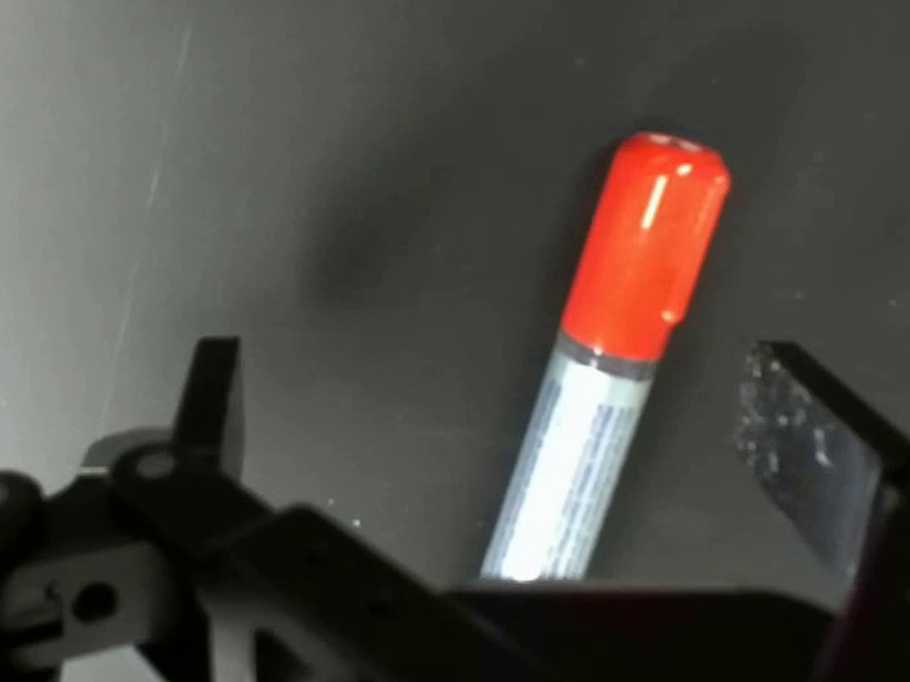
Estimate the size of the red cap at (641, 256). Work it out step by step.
Physical size ≈ 3.8 cm
Endpoints: (608, 354), (682, 140)
Size in the image = sqrt((682 - 608)^2 + (354 - 140)^2) = 226 px
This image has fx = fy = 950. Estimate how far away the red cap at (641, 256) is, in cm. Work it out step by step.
Distance from the camera = focal length * physical size / size in the image = 950 * 3.8 / 226 = 16.0 cm
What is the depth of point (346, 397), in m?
0.18
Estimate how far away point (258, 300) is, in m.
0.17
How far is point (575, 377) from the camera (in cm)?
16.8
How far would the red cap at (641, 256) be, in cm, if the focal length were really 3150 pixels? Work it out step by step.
Distance from the camera = focal length * physical size / size in the image = 3150 * 3.8 / 226 = 53.0 cm
